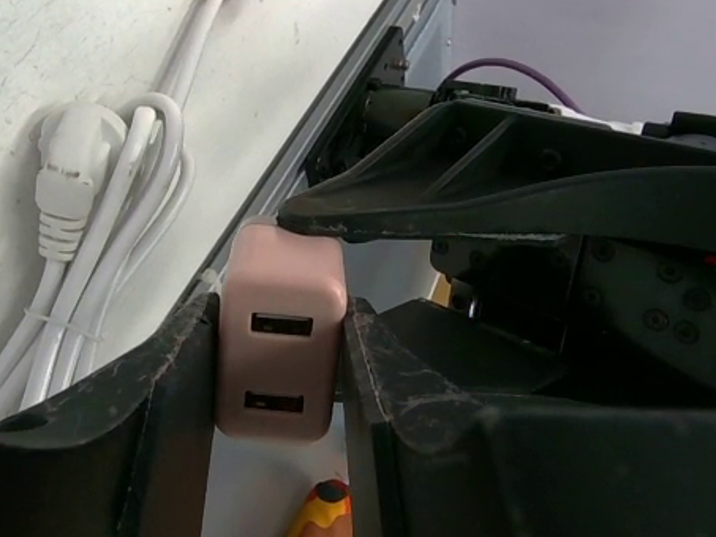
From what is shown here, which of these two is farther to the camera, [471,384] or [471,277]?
[471,277]

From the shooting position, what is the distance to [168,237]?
1.034ft

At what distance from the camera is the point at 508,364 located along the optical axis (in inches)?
7.42

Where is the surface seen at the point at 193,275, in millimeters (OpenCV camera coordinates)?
(-94, 4, 348)

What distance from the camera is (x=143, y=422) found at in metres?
0.080

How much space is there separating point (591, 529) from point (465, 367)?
0.154 meters

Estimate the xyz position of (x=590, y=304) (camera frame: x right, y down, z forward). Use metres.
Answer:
(0.069, 0.010, 0.193)

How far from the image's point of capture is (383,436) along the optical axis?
71 mm

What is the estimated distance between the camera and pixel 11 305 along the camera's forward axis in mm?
228

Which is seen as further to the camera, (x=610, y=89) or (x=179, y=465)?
(x=610, y=89)

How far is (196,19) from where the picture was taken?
0.923 ft

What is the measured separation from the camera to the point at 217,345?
13.0cm

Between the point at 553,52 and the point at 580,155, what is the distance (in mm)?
628

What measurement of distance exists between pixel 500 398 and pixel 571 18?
644mm

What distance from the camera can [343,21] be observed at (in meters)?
0.462

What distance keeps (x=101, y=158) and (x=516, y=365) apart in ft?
0.509

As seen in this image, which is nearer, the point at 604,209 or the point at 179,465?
the point at 179,465

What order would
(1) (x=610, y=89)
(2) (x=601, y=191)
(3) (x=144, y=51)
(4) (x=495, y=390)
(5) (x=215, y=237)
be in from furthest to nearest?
1. (1) (x=610, y=89)
2. (5) (x=215, y=237)
3. (3) (x=144, y=51)
4. (4) (x=495, y=390)
5. (2) (x=601, y=191)

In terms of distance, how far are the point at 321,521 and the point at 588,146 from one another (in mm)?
514

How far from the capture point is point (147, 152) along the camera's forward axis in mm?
230

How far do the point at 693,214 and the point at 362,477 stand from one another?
0.108 m

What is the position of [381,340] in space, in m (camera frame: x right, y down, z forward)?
(0.004, 0.013, 0.112)

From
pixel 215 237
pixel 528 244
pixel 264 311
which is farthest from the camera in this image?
pixel 215 237
